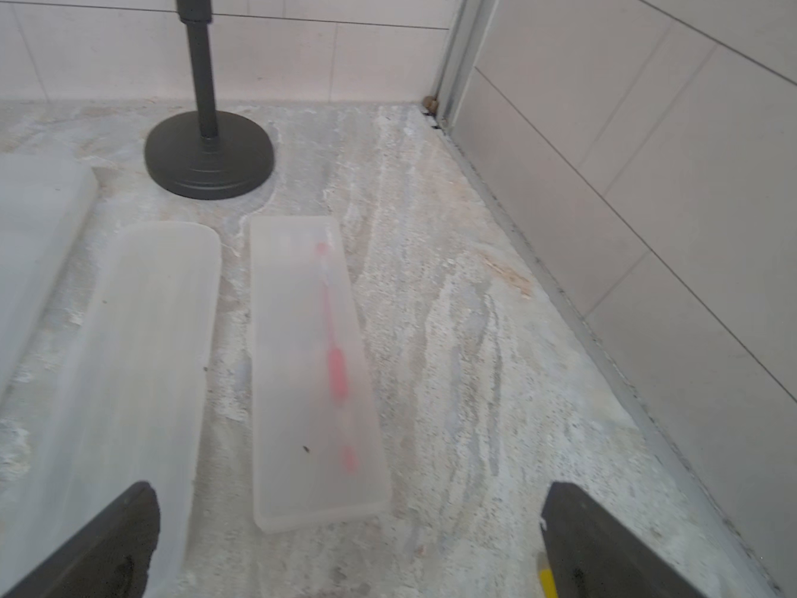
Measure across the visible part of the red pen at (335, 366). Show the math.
Actual size ~ 14.7 cm
Opposite edges: (319, 243), (350, 472)
Size in the image = sqrt((350 - 319)**2 + (472 - 243)**2) = 231 px
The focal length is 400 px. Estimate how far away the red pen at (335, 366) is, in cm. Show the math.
Depth = focal length * actual size / size in the image = 400 * 14.7 / 231 = 25.5 cm
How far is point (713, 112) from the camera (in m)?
0.252
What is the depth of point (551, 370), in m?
0.289
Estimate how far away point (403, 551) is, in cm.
20.2
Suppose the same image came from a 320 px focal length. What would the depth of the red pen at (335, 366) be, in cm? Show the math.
Depth = focal length * actual size / size in the image = 320 * 14.7 / 231 = 20.4 cm
